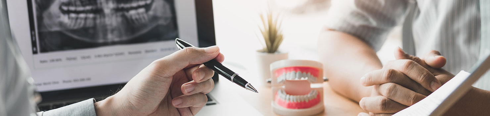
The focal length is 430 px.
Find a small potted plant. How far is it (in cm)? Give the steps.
Location: (269, 44)
Opposite edges: (265, 84), (271, 12)
Apparent size = sqrt((271 - 265)^2 + (84 - 12)^2) = 72 px
True size: about 14.6 cm
Depth = focal length * true size / apparent size = 430 * 14.6 / 72 = 87.2 cm
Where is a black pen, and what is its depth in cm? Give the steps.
Location: (220, 69)
Opposite edges: (175, 40), (258, 92)
Apparent size = sqrt((258 - 175)^2 + (92 - 40)^2) = 98 px
True size: about 13.2 cm
Depth = focal length * true size / apparent size = 430 * 13.2 / 98 = 57.9 cm
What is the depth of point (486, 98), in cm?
59.9
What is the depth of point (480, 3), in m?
0.80
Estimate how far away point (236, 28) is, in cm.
106.8
